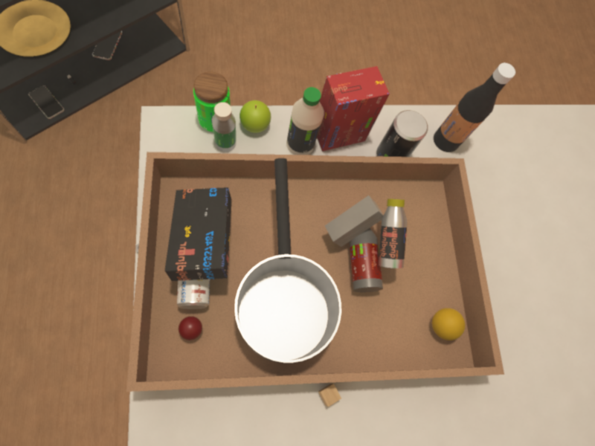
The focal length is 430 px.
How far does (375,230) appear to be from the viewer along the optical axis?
0.84 metres

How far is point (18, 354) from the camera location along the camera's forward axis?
1.39 meters

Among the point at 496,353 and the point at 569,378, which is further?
the point at 569,378

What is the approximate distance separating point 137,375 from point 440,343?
523 mm

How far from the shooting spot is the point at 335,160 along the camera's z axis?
805 millimetres

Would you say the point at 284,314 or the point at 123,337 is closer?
the point at 284,314

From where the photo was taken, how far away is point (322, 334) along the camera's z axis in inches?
30.03

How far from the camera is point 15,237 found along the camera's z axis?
151.5 cm

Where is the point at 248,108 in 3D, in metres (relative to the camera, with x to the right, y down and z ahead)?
(-0.097, -0.226, 0.842)

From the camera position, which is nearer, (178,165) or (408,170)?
(178,165)

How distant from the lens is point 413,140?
0.79m

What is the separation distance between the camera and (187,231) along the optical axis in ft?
2.31

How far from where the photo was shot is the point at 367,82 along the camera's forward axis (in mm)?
761

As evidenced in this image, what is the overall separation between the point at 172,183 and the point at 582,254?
84.3 centimetres

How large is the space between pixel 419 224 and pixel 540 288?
0.27 m

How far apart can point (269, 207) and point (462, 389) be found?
1.594 feet

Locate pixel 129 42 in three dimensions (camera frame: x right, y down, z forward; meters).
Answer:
(-0.717, -0.767, 1.824)
